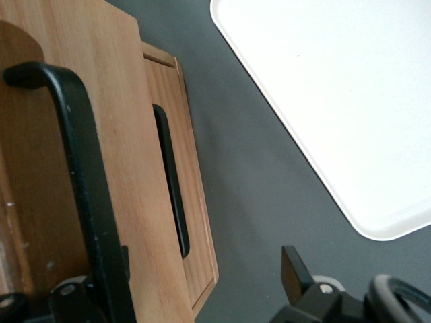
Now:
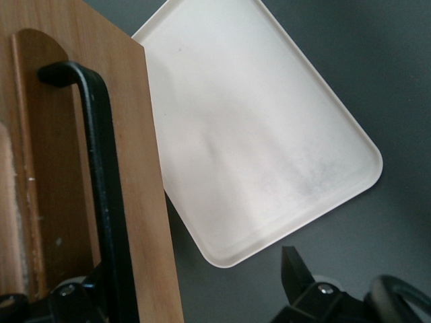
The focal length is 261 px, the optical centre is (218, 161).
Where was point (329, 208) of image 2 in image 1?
out of view
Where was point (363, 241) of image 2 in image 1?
out of view
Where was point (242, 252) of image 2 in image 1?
[404, 222]
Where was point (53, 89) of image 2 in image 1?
moved
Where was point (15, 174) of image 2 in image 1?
out of view
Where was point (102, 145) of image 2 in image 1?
moved
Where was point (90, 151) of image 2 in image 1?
moved
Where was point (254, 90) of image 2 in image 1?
out of view
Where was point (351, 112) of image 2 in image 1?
out of view
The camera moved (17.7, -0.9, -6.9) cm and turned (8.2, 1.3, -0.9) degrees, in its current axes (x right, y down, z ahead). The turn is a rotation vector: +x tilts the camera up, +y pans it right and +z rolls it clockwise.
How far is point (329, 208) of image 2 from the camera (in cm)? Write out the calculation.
In image 1: out of view, so can't triangulate
Estimated depth: about 32.1 cm
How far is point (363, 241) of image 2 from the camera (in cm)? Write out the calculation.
In image 1: out of view, so can't triangulate
Estimated depth: about 31.7 cm
